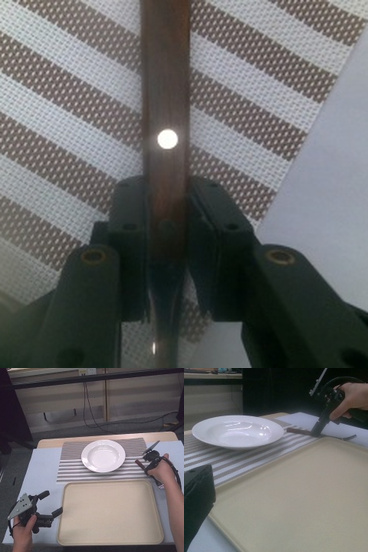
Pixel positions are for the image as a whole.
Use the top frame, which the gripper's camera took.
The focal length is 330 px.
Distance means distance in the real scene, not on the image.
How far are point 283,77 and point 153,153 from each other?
0.191 feet

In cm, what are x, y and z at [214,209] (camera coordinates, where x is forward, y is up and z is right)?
(7.8, -0.6, 0.6)

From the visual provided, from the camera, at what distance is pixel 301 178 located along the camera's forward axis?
117mm

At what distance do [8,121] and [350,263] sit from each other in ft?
0.397

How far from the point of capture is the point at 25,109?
10.1 centimetres

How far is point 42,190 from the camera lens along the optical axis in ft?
0.330

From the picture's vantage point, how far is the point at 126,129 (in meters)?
0.107

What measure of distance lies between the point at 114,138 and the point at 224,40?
1.95 inches

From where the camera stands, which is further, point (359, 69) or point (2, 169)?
point (359, 69)

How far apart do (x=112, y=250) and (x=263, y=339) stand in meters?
0.033

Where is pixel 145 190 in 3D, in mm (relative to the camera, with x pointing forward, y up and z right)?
(86, -2, -10)

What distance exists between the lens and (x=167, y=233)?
8.7cm

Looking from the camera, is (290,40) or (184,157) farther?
(290,40)

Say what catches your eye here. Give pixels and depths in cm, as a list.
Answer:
- brown wooden handle [166, 92]: 8.6 cm

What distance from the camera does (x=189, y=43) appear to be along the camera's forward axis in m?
0.088

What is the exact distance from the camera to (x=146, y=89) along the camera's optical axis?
86 mm

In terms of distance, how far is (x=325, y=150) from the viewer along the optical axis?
0.391 feet
